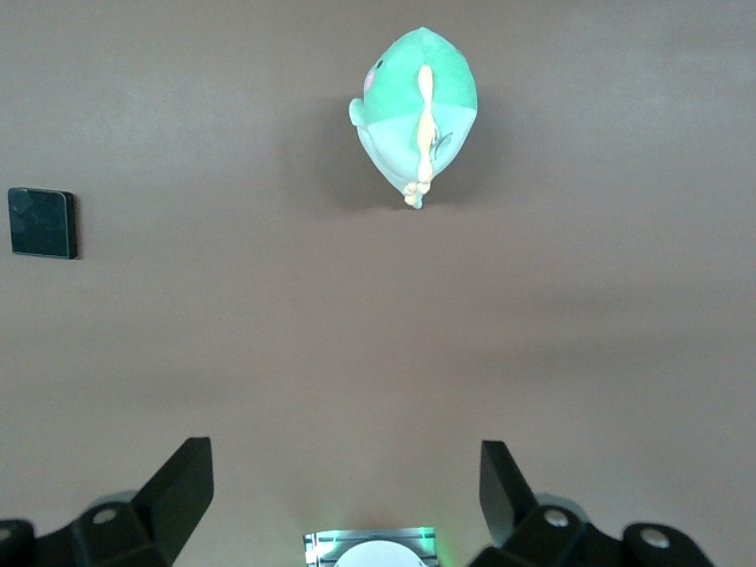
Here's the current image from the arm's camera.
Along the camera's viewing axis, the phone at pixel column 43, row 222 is 56.7 cm out.
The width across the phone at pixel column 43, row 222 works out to 7.8 cm.
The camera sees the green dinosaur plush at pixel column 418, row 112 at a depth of 37.9 cm.
